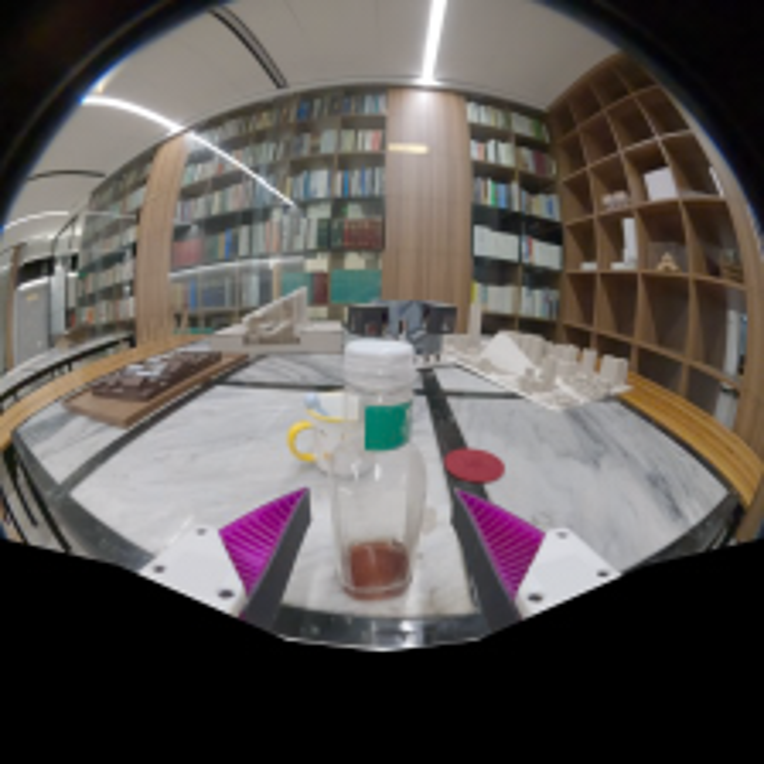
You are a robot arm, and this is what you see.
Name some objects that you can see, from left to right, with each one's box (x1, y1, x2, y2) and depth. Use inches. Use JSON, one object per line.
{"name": "brown architectural model", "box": [92, 351, 222, 402], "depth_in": 22.0}
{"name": "wooden bookshelf", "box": [171, 89, 389, 331], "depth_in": 84.1}
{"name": "white architectural model", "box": [208, 286, 344, 355], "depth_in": 43.4}
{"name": "book", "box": [283, 269, 314, 304], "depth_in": 97.3}
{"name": "white yellow mug", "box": [286, 392, 358, 471], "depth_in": 13.9}
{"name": "book", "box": [310, 273, 327, 307], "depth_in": 97.1}
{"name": "clear plastic bottle", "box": [331, 341, 426, 600], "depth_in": 6.5}
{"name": "book", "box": [331, 269, 382, 304], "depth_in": 97.1}
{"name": "red round coaster", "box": [447, 450, 505, 484], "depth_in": 16.1}
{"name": "white architectural model", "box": [447, 331, 628, 409], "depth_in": 29.3}
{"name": "wooden bookshelf", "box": [464, 96, 590, 341], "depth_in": 79.5}

